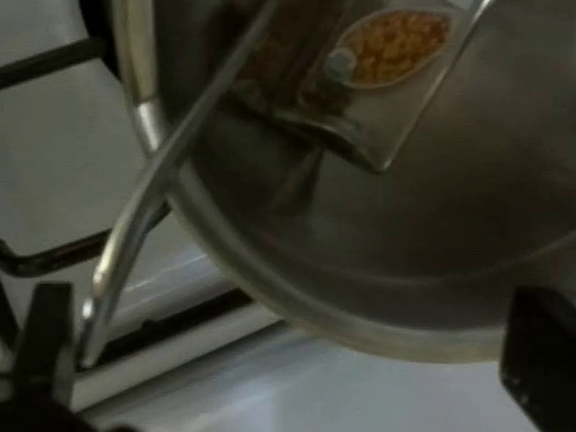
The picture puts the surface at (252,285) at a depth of 7 in.
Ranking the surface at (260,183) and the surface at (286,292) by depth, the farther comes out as the surface at (260,183).
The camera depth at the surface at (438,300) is 9 in.
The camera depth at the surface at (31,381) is 5 in.
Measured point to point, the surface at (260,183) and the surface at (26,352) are 4 in apart.
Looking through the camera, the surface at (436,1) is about 9 in away.
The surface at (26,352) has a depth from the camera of 5 in.
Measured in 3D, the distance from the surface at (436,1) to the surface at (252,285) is 4 in.
